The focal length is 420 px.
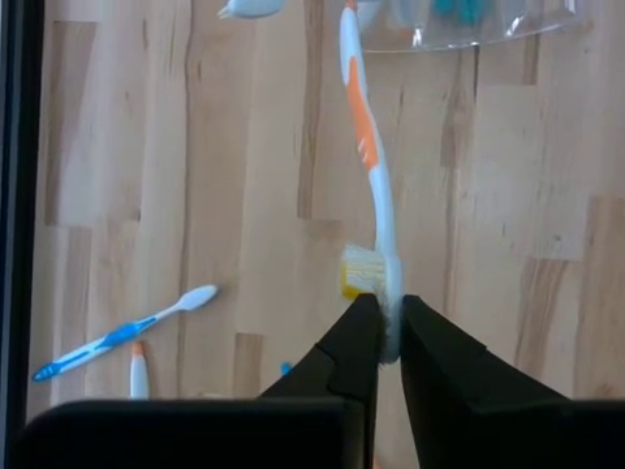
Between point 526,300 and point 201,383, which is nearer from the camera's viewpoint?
point 526,300

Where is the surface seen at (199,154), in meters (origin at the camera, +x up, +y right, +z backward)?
(0.065, -0.091, -0.352)

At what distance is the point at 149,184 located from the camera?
0.360 meters

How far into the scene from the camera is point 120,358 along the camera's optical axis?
367mm

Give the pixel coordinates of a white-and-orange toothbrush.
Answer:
(366,143)

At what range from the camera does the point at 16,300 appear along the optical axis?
372mm

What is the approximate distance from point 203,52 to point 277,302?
0.691ft

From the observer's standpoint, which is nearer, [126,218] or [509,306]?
[509,306]

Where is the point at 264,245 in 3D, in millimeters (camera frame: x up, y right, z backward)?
(-9, -37, -343)

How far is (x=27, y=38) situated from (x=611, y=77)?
0.463m

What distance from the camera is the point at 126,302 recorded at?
366 mm

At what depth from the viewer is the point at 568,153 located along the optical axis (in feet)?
0.977

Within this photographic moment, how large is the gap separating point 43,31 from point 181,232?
0.685 feet

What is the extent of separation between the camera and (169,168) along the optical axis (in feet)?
1.170

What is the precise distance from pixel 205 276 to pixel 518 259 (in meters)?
0.248

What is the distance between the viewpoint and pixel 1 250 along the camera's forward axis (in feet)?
1.215

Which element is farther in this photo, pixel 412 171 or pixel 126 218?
pixel 126 218

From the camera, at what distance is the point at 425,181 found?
12.52 inches
